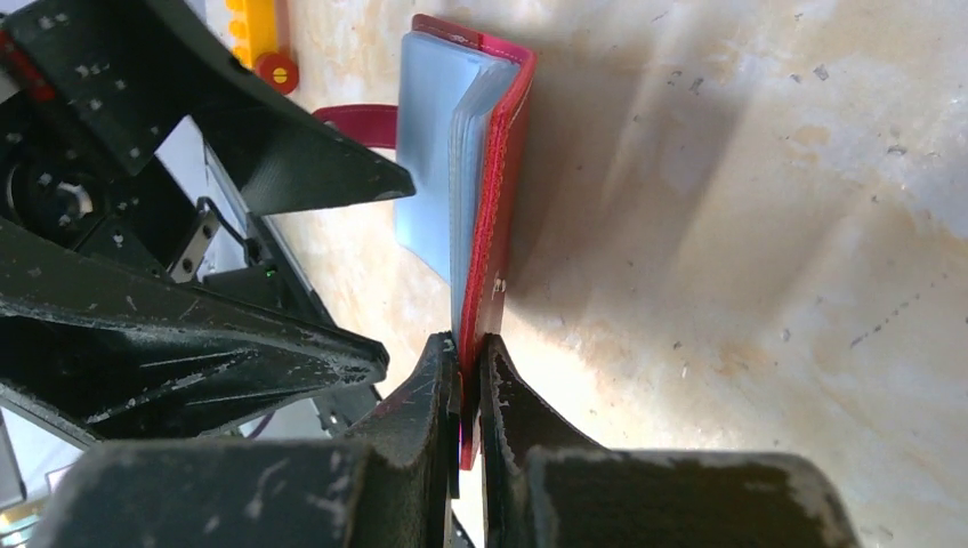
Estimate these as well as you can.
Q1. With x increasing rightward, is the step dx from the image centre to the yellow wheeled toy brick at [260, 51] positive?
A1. no

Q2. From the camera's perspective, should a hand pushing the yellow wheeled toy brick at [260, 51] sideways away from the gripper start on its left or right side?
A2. right

